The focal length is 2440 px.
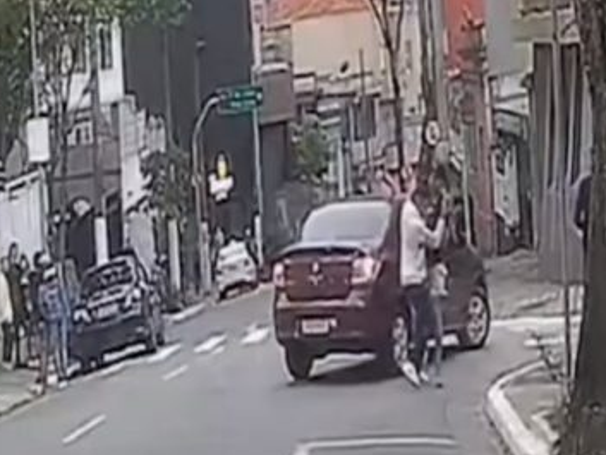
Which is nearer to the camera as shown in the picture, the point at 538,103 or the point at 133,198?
the point at 538,103

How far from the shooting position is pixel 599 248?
17.6 metres

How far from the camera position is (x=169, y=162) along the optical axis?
2432 inches

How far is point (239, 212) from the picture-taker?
2853 inches

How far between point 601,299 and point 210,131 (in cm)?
5367

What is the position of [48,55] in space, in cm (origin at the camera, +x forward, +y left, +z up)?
(4360, 454, 307)

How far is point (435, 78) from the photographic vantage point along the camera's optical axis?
66.7 m

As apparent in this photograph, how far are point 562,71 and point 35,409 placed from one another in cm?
1417

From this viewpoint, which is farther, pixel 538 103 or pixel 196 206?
pixel 196 206

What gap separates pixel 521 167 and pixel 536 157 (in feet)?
61.8

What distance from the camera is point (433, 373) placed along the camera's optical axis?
27.2 metres

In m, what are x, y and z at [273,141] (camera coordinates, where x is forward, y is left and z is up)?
(77.59, 0.93, 2.73)

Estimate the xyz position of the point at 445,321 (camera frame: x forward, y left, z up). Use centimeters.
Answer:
(2893, -169, -112)

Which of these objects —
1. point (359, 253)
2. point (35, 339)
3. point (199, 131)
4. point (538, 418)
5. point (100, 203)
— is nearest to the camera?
point (538, 418)

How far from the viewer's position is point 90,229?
57766 mm

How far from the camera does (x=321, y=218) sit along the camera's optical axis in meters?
29.0

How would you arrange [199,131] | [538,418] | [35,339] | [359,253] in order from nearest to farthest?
[538,418] → [359,253] → [35,339] → [199,131]

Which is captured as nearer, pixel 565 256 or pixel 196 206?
pixel 565 256

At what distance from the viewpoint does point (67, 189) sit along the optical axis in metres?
56.1

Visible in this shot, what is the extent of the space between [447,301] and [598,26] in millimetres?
12046

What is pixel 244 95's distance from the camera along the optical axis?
6306 centimetres

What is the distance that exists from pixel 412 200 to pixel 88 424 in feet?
15.2

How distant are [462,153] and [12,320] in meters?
33.9
